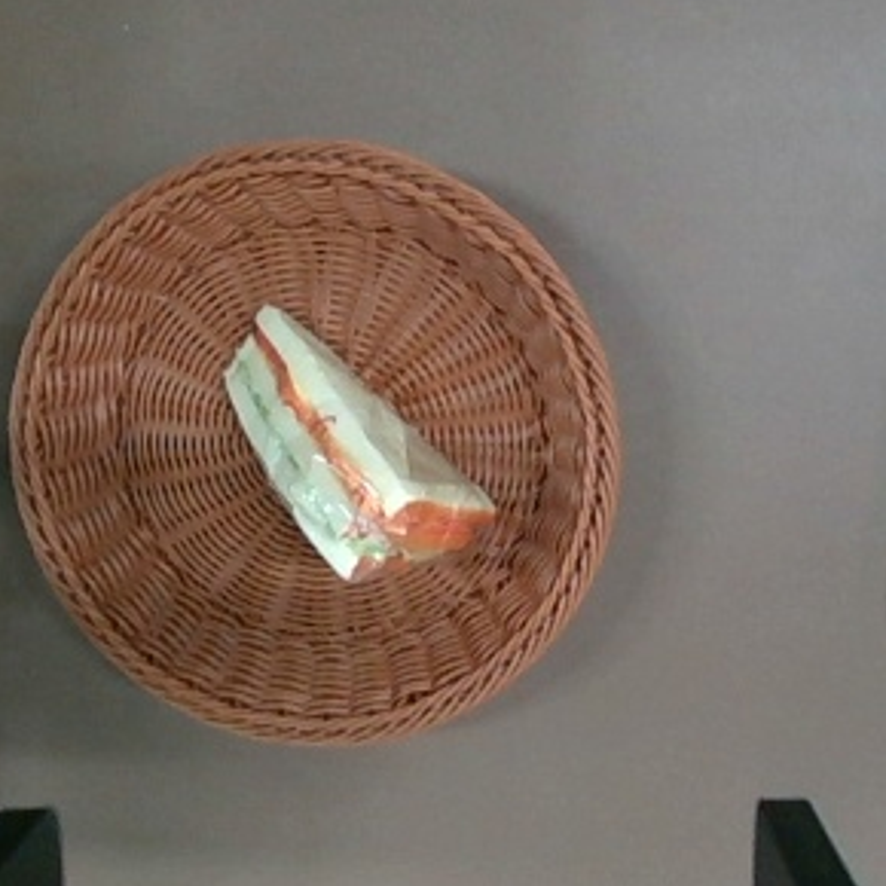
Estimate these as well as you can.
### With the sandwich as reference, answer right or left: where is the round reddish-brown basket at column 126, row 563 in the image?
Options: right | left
left

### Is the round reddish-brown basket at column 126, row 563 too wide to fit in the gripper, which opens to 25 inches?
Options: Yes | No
No

